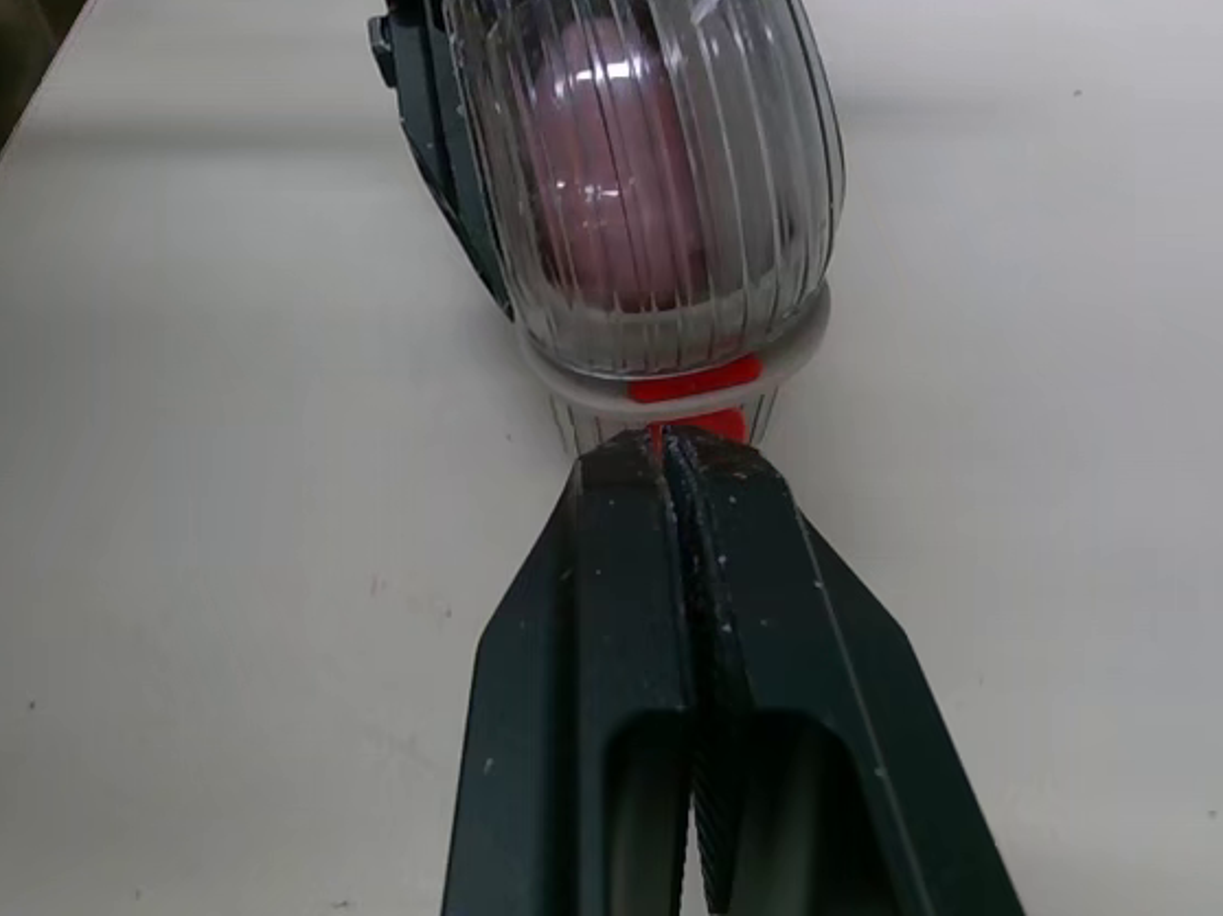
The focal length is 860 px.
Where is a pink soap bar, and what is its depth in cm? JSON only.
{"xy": [621, 220], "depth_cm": 10.8}
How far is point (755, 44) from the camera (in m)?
0.11
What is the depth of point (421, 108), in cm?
14.9
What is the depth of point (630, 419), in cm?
12.1
